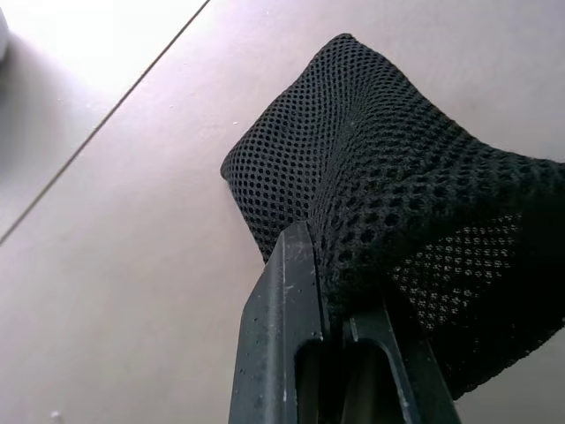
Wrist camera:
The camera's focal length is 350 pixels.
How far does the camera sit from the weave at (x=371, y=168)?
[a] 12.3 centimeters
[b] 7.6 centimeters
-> [b] 7.6 centimeters
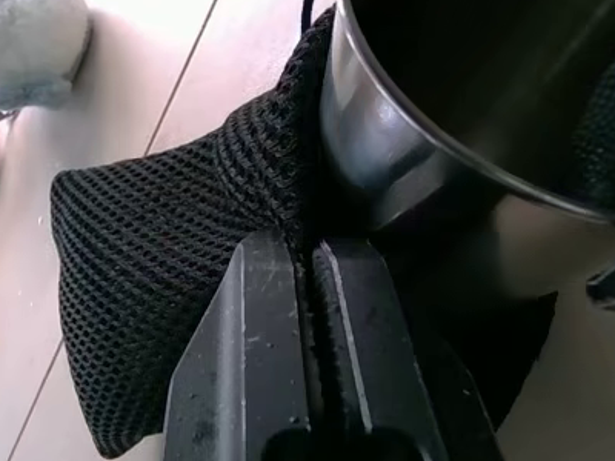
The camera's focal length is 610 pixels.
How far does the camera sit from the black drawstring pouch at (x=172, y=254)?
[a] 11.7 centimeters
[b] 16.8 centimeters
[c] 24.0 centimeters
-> [a] 11.7 centimeters
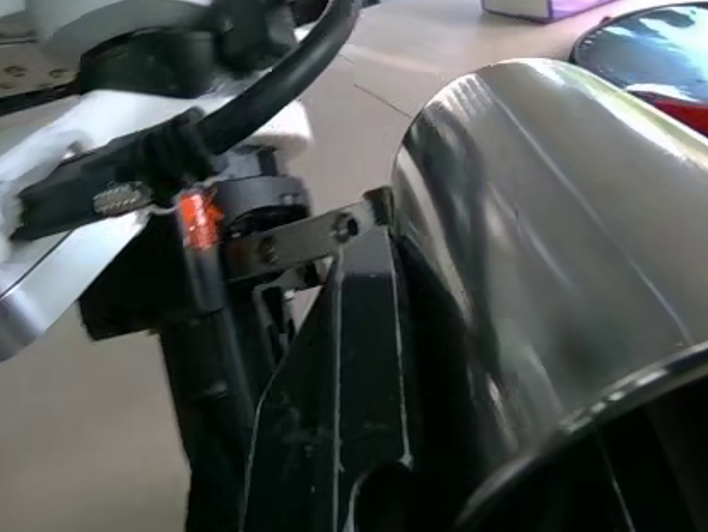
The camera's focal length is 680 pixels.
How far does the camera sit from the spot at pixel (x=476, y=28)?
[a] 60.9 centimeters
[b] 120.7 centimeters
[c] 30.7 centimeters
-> [a] 60.9 centimeters
